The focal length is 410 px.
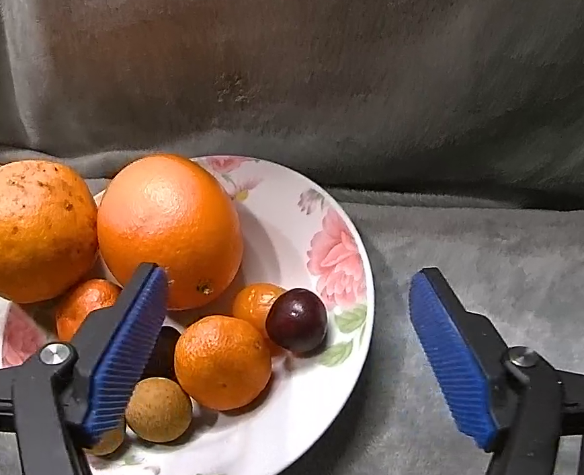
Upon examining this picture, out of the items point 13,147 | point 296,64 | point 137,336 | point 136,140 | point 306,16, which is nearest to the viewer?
point 137,336

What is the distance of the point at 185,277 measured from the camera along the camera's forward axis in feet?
0.512

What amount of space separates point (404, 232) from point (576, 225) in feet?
0.304

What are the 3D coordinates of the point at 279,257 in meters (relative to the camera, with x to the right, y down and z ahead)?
(-0.006, 0.009, 0.190)

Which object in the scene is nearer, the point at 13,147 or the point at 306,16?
the point at 306,16

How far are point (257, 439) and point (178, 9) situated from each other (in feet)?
0.599

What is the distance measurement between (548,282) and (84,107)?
283 mm

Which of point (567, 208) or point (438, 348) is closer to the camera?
point (438, 348)

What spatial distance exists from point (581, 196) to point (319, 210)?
139 millimetres

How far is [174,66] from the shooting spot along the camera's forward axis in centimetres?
19.6

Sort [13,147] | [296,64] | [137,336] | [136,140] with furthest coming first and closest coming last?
[13,147] → [136,140] → [296,64] → [137,336]

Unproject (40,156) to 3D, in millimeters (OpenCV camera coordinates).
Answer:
(-216, -61, 303)

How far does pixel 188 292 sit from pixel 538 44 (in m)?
0.173

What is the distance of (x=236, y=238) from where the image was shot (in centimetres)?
17.1

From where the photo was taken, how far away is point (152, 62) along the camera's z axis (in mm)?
195

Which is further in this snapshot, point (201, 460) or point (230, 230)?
point (230, 230)

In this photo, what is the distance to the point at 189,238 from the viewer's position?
0.153 m

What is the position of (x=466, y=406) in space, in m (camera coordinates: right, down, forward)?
(0.036, 0.037, 0.076)

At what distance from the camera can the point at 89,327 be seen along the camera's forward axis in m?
0.084

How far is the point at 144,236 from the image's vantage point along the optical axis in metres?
0.151

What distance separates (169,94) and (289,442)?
18.5cm

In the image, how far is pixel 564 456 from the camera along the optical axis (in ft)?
0.382

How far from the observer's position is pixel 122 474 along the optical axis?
0.406ft
